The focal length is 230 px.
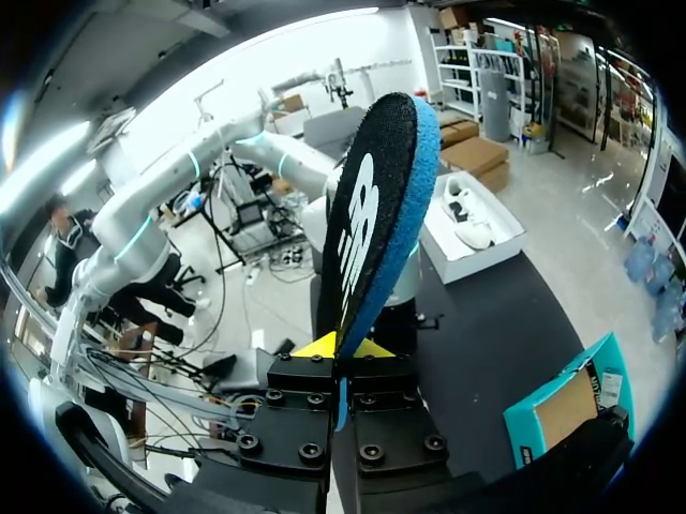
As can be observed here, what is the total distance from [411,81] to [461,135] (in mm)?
2594

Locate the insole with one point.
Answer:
(370,220)

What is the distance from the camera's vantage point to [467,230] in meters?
0.63

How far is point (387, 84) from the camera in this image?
3.50m

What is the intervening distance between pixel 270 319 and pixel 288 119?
3840 mm

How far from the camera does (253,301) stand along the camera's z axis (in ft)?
5.77

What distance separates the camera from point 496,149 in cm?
168.9

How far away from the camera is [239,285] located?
1928mm

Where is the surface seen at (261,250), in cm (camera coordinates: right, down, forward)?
(-81.0, -2.4, 209.4)

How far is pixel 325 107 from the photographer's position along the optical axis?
377.1 centimetres

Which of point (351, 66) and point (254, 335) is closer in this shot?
point (254, 335)

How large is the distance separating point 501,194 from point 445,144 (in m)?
0.79

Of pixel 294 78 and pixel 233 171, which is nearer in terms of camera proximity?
pixel 294 78

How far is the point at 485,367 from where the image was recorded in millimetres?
409

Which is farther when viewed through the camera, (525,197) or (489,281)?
(525,197)

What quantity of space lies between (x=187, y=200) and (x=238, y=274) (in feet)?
2.85

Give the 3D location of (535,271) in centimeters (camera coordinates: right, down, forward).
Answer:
(58.2, 5.8, 51.1)

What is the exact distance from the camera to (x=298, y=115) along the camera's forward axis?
376.3 cm
